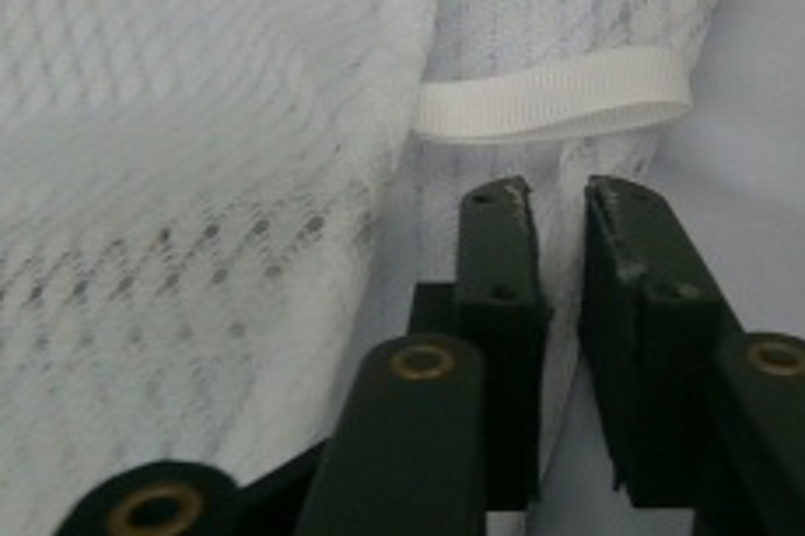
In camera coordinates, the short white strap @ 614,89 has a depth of 10.4 centimeters.
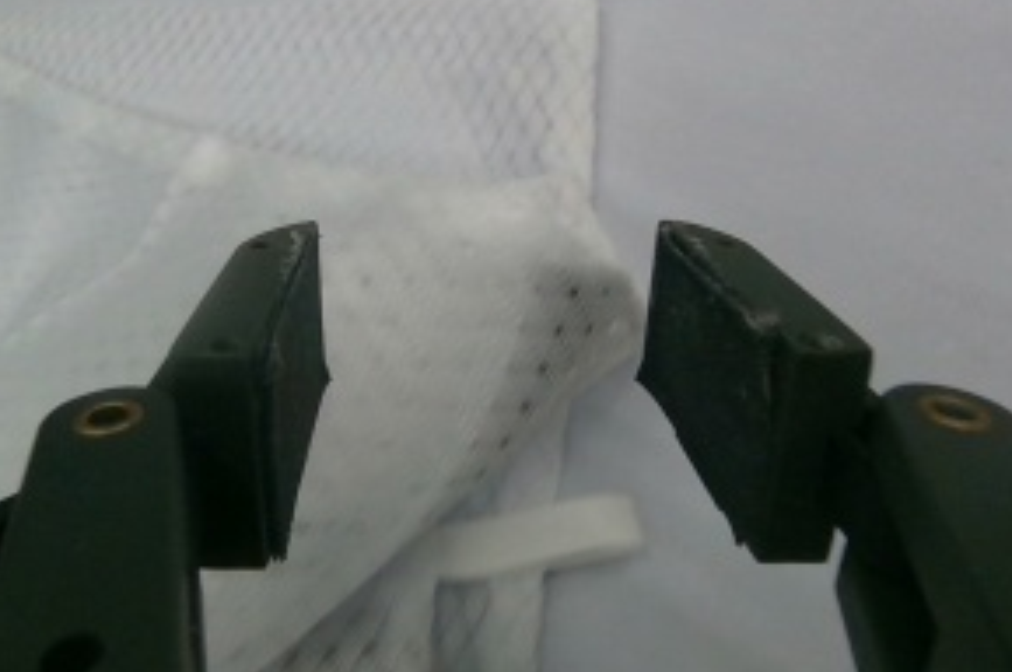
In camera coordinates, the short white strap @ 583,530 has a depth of 14.9 centimeters.
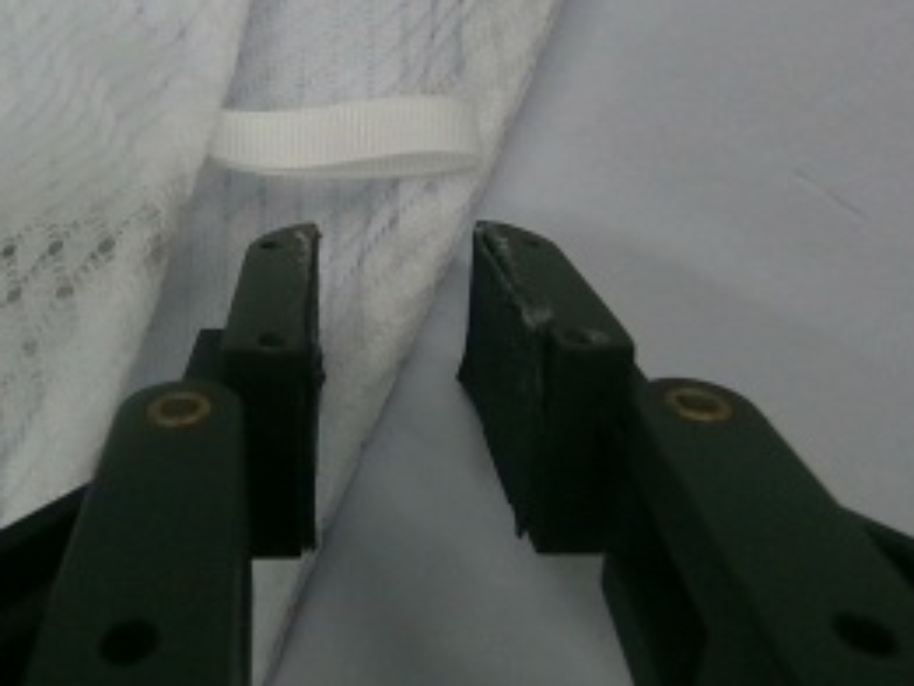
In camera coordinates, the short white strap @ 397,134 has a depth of 10.8 centimeters.
